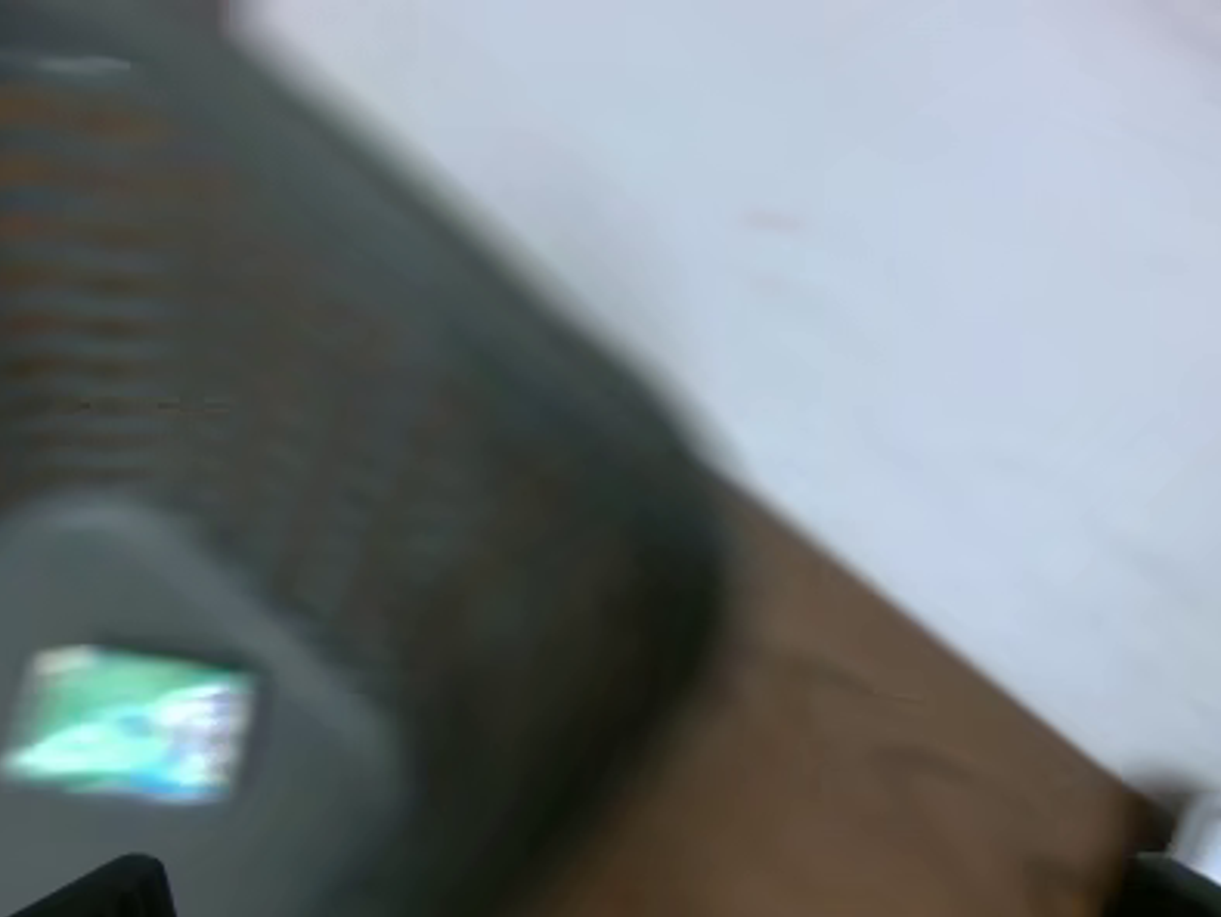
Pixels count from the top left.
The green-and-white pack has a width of 63 millimeters.
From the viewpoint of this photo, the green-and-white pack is 429 millimeters away.
